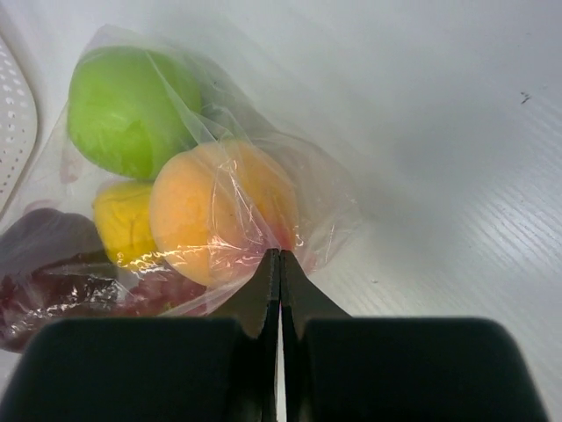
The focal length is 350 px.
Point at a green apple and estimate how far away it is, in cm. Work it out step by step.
Position in the image: (133, 96)
Endpoints: (125, 175), (141, 48)
Size in the image = sqrt((141 - 125)^2 + (175 - 48)^2) = 128 px
Actual size ≈ 7.5 cm
Distance = focal length * actual size / size in the image = 350 * 7.5 / 128 = 20.5 cm
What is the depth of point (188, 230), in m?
0.17
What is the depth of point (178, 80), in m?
0.20
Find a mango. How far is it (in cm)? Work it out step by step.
Position in the image: (223, 200)
Endpoints: (155, 240), (290, 181)
Size in the image = sqrt((290 - 155)^2 + (240 - 181)^2) = 147 px
Actual size ≈ 7.6 cm
Distance = focal length * actual size / size in the image = 350 * 7.6 / 147 = 18.1 cm
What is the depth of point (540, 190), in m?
0.16
